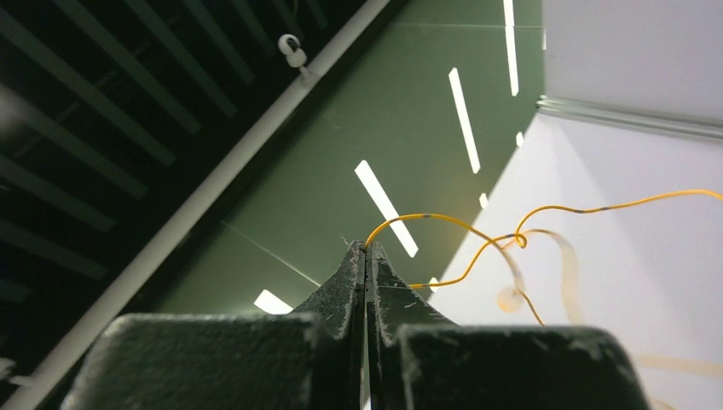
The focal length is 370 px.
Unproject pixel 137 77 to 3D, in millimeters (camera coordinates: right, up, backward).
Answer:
(-771, 427, -1223)

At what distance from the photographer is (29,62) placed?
3.382 ft

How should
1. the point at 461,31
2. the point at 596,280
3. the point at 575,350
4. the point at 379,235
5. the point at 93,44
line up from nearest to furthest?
the point at 575,350, the point at 596,280, the point at 379,235, the point at 93,44, the point at 461,31

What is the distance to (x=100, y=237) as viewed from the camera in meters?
1.273

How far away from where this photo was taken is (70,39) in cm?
107.7

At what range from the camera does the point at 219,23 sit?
4.454 feet

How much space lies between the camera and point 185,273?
49.18 inches

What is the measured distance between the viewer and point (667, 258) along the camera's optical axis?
0.643 m

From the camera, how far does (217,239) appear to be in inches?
50.70

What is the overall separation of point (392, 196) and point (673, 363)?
0.709m

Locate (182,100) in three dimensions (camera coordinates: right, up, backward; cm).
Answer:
(-67.7, 38.3, -134.2)

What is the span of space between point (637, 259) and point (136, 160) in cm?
147.2

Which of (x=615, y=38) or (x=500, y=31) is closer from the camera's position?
(x=615, y=38)

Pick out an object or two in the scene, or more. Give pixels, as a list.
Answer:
- yellow cable [477,232]

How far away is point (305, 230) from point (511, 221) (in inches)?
24.43

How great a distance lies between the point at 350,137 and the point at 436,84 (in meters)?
0.357

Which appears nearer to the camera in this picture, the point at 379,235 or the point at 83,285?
the point at 379,235

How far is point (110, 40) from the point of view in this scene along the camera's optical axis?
114.2cm
